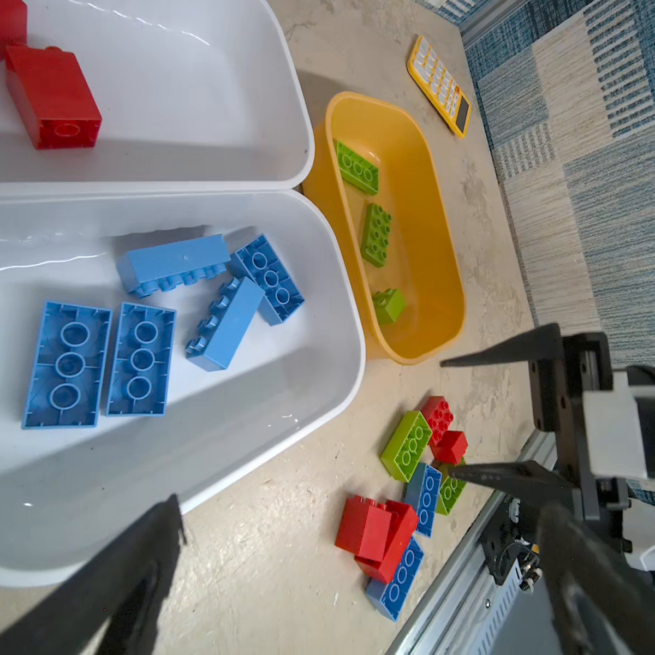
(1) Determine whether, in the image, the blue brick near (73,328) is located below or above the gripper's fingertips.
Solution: The blue brick near (73,328) appears above the gripper's fingertips in the image.
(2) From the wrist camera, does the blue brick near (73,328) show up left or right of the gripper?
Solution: Looks like left.
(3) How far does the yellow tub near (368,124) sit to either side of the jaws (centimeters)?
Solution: It comes to 1.4 cm right.
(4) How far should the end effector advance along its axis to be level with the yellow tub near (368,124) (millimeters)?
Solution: 375 mm.
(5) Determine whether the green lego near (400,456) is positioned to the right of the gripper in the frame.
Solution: Yes.
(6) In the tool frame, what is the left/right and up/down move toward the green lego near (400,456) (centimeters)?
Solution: Shift 4.6 cm right and 20.7 cm down.
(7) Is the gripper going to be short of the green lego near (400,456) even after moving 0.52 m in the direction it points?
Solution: No.
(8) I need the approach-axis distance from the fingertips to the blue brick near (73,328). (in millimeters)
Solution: Looks like 124 mm.
